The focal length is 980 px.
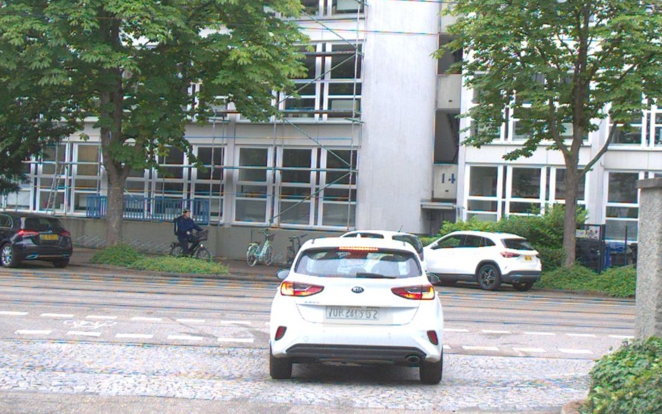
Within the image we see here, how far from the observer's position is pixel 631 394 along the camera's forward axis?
21.6 ft

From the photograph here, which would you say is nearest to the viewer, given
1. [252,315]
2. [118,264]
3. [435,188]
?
[252,315]

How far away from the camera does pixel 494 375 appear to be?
11305mm

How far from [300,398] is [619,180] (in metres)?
36.8

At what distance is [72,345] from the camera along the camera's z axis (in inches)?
498

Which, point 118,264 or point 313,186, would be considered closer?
point 118,264

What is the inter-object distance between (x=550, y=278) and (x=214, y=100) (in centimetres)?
1233

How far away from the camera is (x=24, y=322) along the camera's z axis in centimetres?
1461

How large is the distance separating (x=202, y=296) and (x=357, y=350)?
35.0ft

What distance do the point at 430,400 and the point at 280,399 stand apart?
1.38 meters

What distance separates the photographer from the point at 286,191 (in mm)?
41833

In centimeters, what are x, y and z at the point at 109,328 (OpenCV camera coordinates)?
(-323, 169, 1430)

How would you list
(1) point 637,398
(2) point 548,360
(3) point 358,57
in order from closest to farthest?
(1) point 637,398 < (2) point 548,360 < (3) point 358,57

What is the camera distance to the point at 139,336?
13.8 meters

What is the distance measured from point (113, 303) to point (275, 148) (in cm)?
1981

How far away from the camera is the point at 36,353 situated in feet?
37.8

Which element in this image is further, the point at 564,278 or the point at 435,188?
the point at 435,188

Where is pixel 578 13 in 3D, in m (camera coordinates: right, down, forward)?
(6.98, -5.19, 27.64)

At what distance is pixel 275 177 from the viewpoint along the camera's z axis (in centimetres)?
3679

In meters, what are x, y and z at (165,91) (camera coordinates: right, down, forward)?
(-4.63, -3.09, 27.49)

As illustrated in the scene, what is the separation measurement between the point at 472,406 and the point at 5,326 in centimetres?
818

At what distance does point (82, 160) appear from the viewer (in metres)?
44.2

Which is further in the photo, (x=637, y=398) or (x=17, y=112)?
(x=17, y=112)
